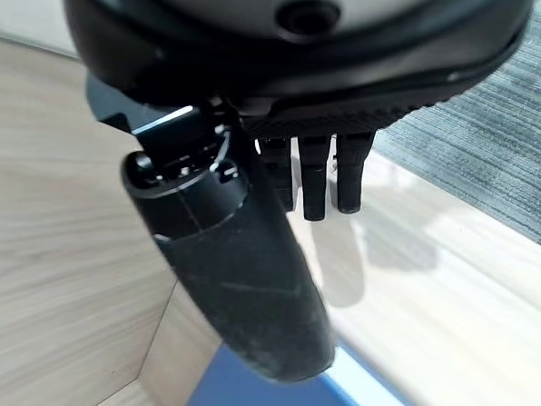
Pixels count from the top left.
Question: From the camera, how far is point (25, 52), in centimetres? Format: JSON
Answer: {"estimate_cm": 10.2}

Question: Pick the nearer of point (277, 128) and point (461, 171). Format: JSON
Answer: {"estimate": "point (277, 128)"}

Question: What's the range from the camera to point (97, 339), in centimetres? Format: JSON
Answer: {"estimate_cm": 26.9}

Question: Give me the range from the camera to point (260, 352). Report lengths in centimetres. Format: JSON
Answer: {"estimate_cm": 7.1}

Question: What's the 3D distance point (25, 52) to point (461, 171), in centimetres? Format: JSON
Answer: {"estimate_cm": 91.5}

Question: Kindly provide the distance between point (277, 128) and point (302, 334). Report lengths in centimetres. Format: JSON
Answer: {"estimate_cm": 5.4}

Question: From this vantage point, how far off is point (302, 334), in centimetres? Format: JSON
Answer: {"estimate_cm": 7.2}

